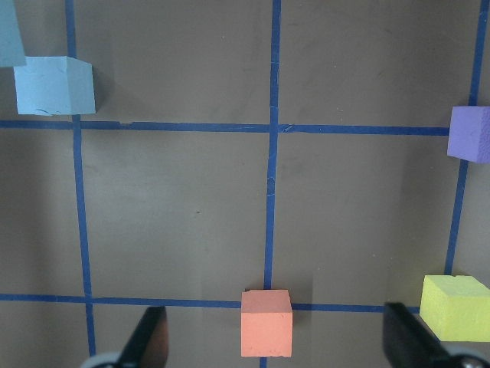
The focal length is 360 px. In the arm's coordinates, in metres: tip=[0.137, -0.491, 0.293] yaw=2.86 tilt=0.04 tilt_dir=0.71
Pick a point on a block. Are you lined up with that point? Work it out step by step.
Block: at (266, 308)
Going straight down, the gripper lands at: (262, 199)
Offset right in the image ≈ 0.001 m
Offset up in the image ≈ -0.123 m
Image right, in the arm's axes = (cos(yaw), sin(yaw)) = (cos(2.86), sin(2.86)) = (-0.961, 0.278)
Image up, in the arm's axes = (-sin(yaw), cos(yaw)) = (-0.278, -0.961)
Move = offset right * image right + offset up * image up = 0.001 * (-0.961, 0.278) + (-0.123) * (-0.278, -0.961) = (0.033, 0.118) m
Goal = tip + move = (0.137, -0.491) + (0.033, 0.118) = (0.170, -0.373) m
Length of the move = sqrt(0.033^2 + 0.118^2) = 0.123 m
Lined up (within 0.02 m)? 0.123 >= 0.02, so no
